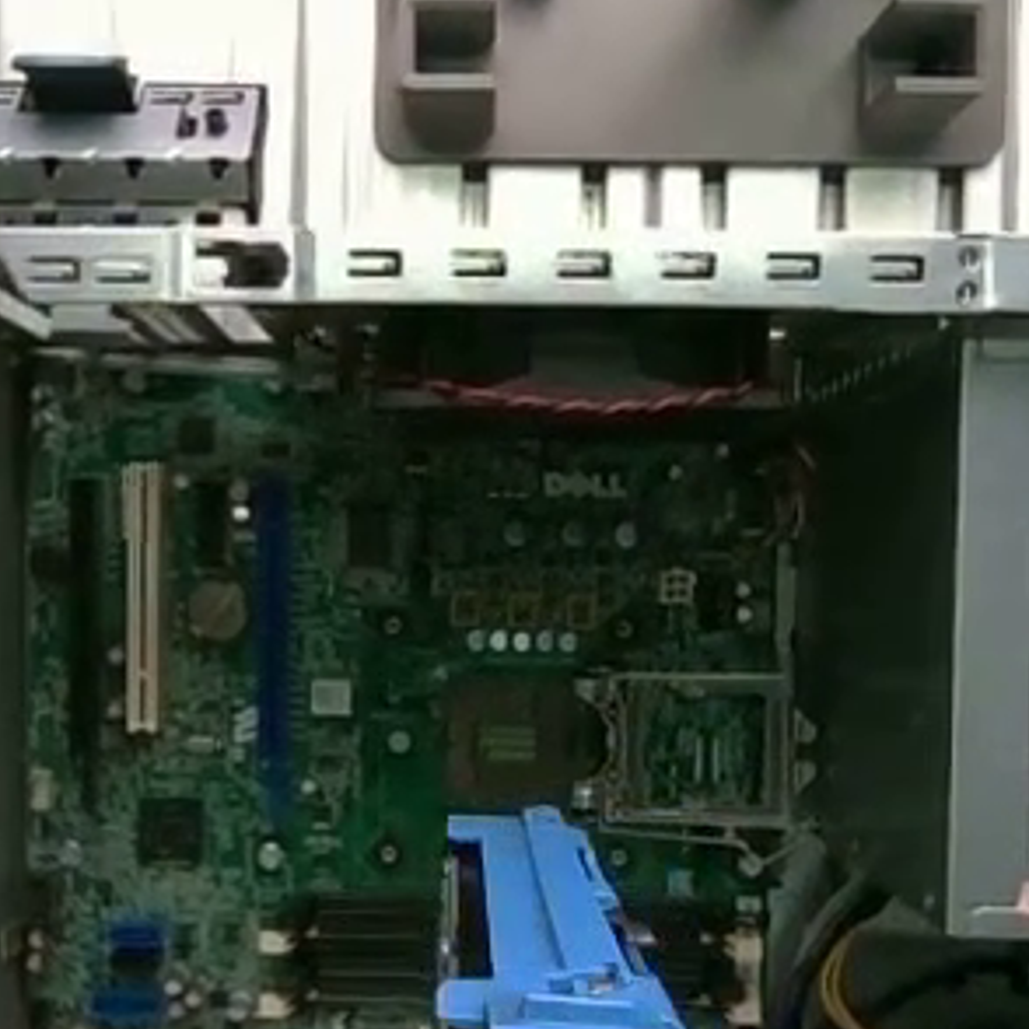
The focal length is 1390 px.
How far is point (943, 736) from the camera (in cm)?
31.5
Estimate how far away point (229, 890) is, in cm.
45.5
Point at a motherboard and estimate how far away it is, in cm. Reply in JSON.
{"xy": [334, 624], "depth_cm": 45.1}
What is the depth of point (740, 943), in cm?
43.6
